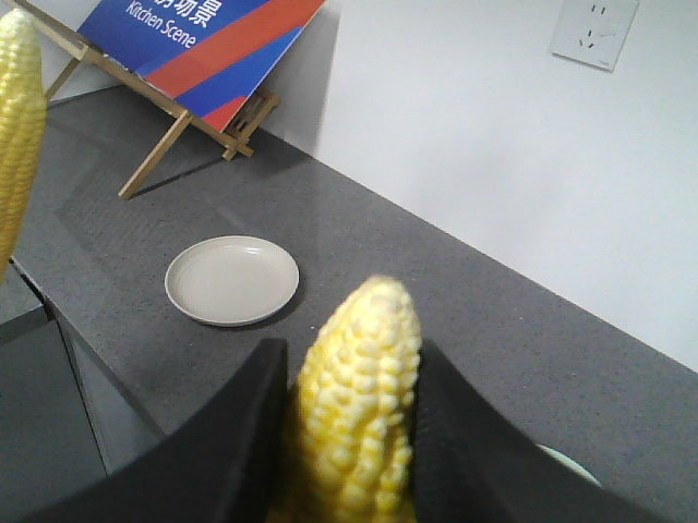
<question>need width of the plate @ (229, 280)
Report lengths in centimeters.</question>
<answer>18.9</answer>
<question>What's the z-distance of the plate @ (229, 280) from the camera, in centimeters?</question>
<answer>80.2</answer>
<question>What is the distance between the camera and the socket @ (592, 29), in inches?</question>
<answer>27.3</answer>
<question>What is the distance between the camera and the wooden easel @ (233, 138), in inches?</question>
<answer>42.9</answer>
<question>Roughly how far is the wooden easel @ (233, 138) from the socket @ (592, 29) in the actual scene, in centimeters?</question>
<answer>67.7</answer>
